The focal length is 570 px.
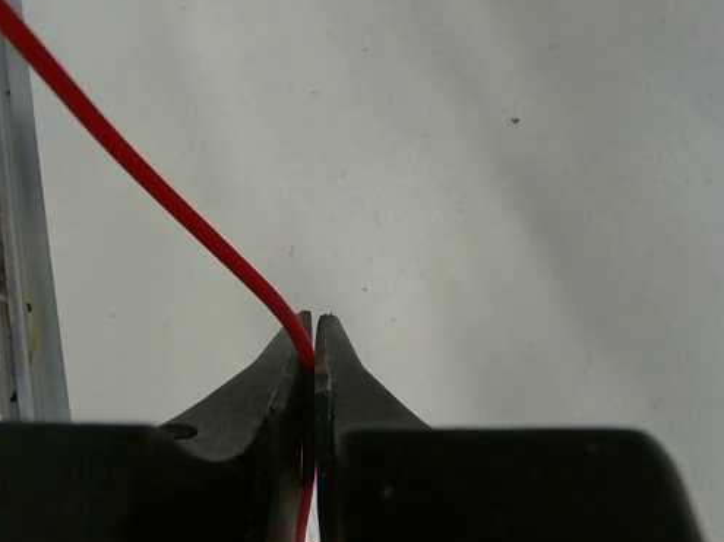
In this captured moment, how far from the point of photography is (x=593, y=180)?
319mm

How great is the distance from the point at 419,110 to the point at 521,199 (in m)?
0.087

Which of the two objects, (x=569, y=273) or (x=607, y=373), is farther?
(x=569, y=273)

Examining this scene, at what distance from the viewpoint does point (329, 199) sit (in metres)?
0.346

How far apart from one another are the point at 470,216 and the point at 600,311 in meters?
0.085

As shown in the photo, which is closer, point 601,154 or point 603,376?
point 603,376

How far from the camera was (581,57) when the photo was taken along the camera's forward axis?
34.8 centimetres

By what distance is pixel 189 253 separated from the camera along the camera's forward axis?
13.82 inches

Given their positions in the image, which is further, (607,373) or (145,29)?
(145,29)

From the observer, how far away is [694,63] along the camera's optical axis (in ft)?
1.091

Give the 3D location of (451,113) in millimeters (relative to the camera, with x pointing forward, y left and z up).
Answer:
(351, -54, 96)

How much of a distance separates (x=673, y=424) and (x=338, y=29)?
1.019 feet

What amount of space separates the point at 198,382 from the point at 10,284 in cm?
16.1

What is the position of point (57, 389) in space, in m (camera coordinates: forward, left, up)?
(0.335, 0.183, -0.071)

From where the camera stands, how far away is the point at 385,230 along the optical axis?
13.08 inches

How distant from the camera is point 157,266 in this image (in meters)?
0.352

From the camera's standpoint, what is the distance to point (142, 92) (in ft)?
1.327

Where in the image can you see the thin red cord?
[119,155]
